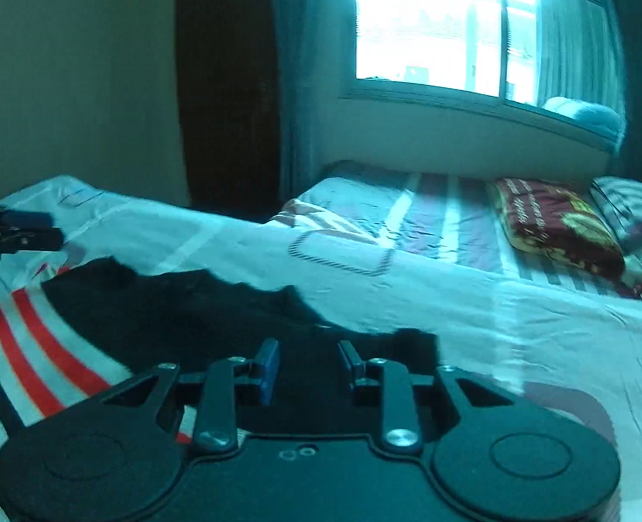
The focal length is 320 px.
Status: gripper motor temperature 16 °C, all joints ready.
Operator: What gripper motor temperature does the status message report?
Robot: The gripper motor temperature is 16 °C.
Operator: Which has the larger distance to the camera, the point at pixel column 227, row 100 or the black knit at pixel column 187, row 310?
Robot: point at pixel column 227, row 100
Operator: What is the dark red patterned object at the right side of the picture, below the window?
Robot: It is a pillow or cushion.
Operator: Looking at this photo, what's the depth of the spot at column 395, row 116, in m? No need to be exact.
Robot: 1.6
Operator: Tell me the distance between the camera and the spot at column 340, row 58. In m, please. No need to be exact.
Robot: 1.5
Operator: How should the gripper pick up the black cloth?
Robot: Pinch an edge gently and lift slowly.
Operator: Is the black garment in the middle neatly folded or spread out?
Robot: It is spread out loosely.
